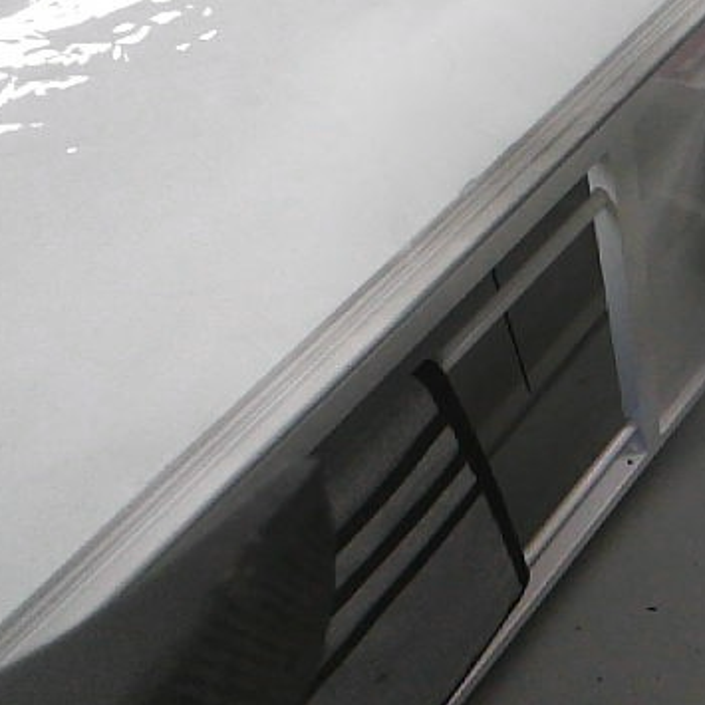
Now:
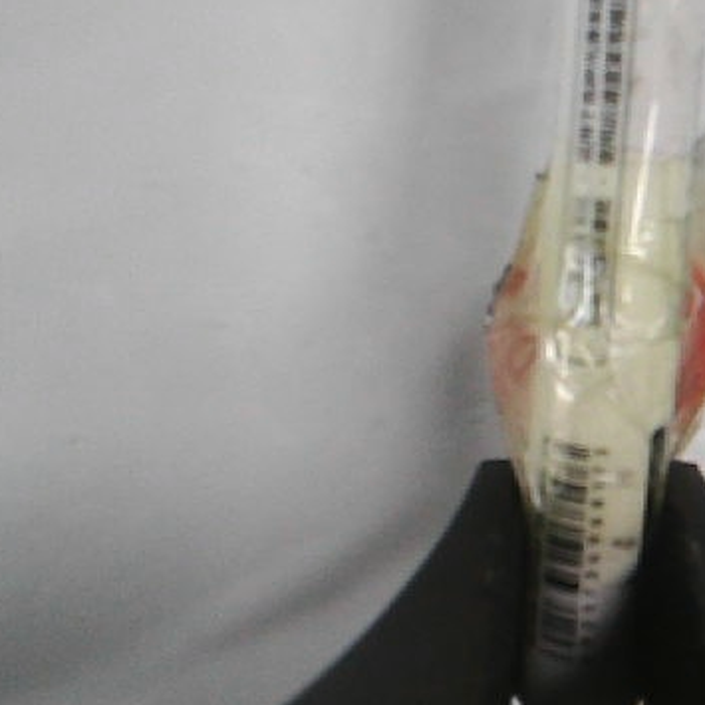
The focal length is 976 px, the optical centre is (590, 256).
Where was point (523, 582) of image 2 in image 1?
on the gripper
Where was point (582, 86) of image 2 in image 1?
out of view
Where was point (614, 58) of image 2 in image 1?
out of view
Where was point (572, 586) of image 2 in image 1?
out of view
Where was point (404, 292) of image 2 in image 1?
out of view
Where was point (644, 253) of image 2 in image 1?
out of view
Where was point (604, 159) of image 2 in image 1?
out of view
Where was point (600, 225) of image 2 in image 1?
out of view
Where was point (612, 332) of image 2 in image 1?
out of view
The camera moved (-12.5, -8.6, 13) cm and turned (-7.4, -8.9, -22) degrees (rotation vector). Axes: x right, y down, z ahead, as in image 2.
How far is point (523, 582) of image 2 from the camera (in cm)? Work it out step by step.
Same point in image 1: it moves with the camera, so can't triangulate
Depth by eye ≈ 9.5 cm
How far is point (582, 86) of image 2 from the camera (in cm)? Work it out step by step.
Same point in image 1: out of view, so can't triangulate
Depth by eye ≈ 9.1 cm
